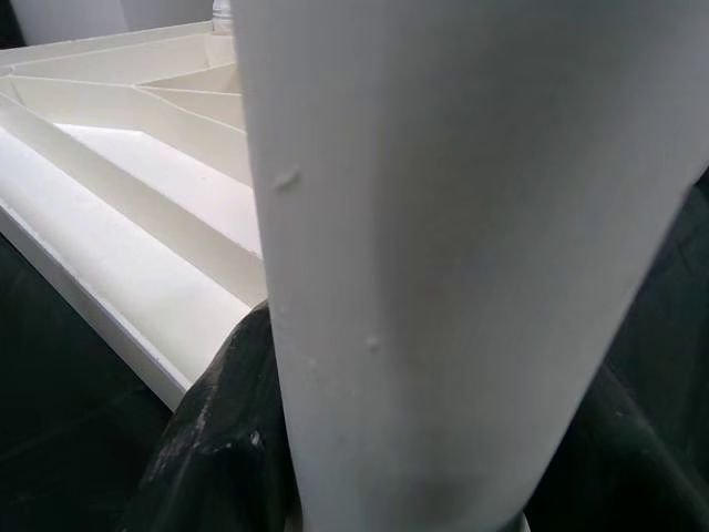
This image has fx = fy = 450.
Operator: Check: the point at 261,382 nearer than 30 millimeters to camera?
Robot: No.
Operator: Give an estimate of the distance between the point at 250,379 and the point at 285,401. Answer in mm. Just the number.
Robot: 6
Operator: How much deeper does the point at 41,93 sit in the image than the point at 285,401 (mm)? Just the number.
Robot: 241
